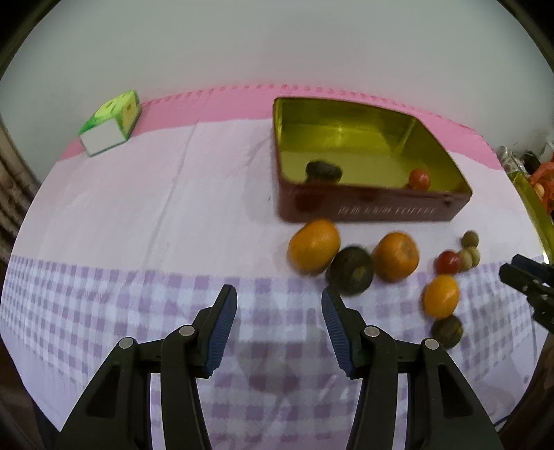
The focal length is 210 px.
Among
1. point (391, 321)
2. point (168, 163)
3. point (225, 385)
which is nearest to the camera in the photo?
point (225, 385)

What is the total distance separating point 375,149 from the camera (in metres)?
0.27

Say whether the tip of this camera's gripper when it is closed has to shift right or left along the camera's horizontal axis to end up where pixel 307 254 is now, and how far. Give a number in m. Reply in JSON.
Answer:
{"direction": "right", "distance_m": 0.022}

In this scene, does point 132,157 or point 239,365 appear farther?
point 132,157

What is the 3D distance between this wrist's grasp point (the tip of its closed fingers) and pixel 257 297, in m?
0.04

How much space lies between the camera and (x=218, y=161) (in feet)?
0.80

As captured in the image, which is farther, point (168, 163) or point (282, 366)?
point (168, 163)

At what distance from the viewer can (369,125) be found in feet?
0.92

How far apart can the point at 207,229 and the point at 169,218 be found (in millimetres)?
47

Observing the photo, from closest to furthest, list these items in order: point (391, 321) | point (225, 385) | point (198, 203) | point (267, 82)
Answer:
point (225, 385)
point (391, 321)
point (198, 203)
point (267, 82)

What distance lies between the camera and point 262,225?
197 mm

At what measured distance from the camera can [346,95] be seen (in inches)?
14.37

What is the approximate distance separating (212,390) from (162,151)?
295 millimetres

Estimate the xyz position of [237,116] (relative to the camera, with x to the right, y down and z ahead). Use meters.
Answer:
(-0.064, -0.189, 0.302)

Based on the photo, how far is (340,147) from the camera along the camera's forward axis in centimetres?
26.3

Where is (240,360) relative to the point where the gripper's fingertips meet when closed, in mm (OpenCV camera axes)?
(-27, 59, 6)

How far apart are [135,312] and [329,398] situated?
0.17 m

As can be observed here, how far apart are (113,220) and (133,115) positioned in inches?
10.31

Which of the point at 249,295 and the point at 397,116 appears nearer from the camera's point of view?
the point at 249,295

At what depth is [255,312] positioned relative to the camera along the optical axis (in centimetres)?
15.6

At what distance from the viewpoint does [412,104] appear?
1.209 ft

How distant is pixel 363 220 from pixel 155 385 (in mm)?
241

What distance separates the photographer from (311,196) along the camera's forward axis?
0.548 feet

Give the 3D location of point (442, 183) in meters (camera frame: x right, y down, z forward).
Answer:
(0.233, -0.071, 0.228)

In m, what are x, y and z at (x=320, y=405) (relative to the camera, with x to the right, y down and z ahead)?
(0.032, 0.128, 0.118)

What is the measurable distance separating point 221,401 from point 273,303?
90 mm

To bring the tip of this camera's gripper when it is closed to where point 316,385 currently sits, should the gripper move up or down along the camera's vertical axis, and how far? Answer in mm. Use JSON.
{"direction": "down", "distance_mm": 78}
